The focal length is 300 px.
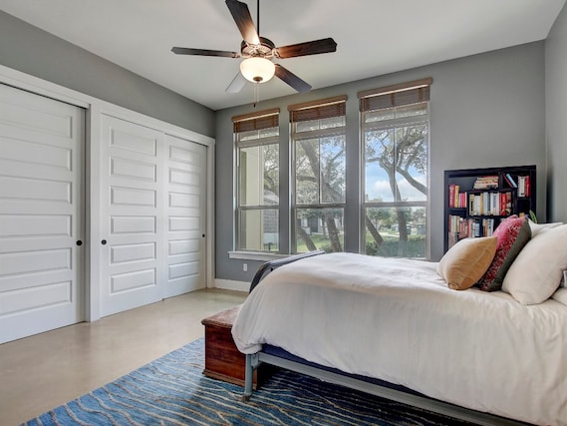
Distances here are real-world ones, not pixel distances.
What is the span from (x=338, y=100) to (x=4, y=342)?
4314 millimetres

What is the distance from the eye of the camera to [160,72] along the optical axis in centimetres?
376

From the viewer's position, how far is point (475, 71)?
3.15m

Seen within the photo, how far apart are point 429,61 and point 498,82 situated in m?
0.74

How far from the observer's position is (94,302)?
11.1ft

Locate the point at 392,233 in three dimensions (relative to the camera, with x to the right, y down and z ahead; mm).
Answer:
(1351, 260, 3661)

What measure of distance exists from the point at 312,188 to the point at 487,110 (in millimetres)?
2221

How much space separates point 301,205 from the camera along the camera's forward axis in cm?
429

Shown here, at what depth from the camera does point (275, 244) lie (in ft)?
14.7

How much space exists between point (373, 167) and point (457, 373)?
9.49ft

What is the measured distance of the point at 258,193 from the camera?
15.4ft

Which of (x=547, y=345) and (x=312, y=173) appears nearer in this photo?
(x=547, y=345)

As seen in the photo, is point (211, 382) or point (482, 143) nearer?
point (211, 382)

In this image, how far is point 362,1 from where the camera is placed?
7.90ft

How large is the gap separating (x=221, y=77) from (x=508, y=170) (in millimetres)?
3376

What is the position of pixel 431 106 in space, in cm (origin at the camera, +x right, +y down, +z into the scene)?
(172, -123, 338)

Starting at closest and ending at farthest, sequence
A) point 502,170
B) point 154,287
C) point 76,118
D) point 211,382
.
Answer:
point 211,382
point 502,170
point 76,118
point 154,287

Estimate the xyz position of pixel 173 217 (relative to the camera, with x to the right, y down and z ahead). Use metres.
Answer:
(-1.57, 0.07, 4.38)

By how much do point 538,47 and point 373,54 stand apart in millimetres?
1601

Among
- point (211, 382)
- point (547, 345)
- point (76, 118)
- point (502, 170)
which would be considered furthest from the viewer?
point (76, 118)

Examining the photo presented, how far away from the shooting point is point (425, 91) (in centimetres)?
341

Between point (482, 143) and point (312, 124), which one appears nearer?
point (482, 143)

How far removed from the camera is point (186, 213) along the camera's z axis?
4.60 metres
